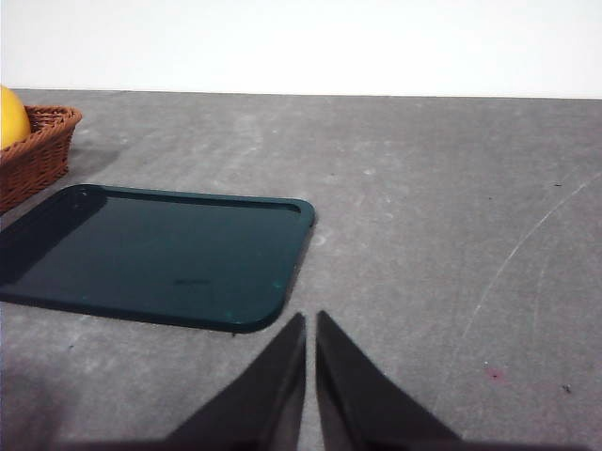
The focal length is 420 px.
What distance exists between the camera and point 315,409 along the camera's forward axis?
23.2 centimetres

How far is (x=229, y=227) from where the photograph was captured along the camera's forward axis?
378 mm

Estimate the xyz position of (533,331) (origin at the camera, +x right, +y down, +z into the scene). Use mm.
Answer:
(143, 68, 271)

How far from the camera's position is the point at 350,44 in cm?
65.4

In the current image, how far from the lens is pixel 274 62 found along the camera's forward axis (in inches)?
27.14

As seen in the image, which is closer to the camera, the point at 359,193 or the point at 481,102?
the point at 359,193

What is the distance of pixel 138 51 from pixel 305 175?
451mm

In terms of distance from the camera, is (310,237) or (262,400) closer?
(262,400)

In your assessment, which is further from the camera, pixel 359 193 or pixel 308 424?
pixel 359 193

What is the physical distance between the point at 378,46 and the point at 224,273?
0.480m

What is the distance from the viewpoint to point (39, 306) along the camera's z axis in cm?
30.7

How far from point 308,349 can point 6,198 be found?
349mm

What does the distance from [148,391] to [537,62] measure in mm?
657

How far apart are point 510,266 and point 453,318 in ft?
0.252

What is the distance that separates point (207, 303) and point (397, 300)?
0.134 m

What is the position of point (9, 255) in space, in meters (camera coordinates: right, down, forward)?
(-0.251, 0.026, 0.357)

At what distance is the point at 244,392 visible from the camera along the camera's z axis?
0.080 metres

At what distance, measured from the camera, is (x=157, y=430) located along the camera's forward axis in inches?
8.86

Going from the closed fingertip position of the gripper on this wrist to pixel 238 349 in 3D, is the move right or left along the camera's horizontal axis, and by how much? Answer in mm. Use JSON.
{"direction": "left", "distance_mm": 45}

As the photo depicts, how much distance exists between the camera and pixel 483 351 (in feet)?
0.849

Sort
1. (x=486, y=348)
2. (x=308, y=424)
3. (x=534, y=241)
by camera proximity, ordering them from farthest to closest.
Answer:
1. (x=534, y=241)
2. (x=486, y=348)
3. (x=308, y=424)

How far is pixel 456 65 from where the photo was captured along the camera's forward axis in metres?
0.642

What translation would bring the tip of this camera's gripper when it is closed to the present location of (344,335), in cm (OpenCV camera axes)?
(0.8, -0.2, -1.9)

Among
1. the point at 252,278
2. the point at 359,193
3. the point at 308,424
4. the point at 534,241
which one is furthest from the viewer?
the point at 359,193

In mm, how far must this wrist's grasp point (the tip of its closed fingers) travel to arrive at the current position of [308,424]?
128

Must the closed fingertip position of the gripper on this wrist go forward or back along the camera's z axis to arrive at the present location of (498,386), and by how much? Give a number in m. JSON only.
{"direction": "forward", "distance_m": 0.116}

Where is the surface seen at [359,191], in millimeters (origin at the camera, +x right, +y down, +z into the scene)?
(52, -34, 432)
